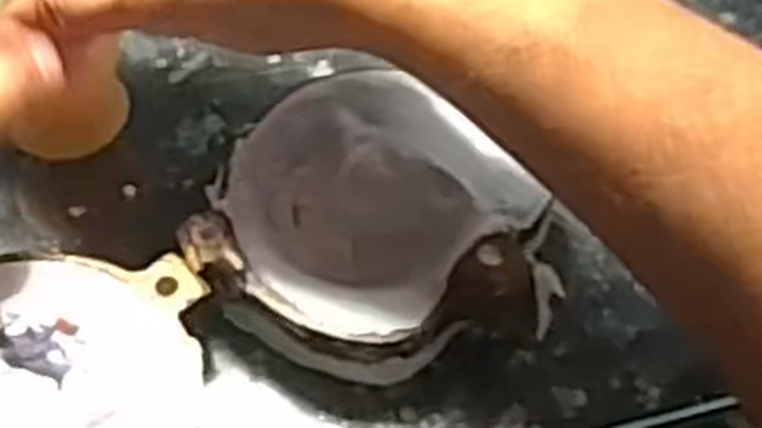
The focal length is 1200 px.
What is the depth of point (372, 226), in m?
0.358
